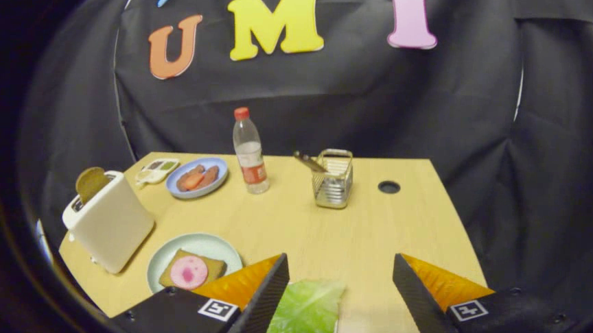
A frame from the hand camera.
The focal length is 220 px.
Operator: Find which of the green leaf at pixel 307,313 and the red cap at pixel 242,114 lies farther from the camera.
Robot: red cap
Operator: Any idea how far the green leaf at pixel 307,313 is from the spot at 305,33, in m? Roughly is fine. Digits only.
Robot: 0.83
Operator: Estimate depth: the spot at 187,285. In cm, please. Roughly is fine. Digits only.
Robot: 27
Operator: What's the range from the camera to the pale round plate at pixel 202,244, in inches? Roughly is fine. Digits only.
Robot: 15
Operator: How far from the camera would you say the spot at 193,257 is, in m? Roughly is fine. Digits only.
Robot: 0.33
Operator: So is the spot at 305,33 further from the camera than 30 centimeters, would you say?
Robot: Yes.
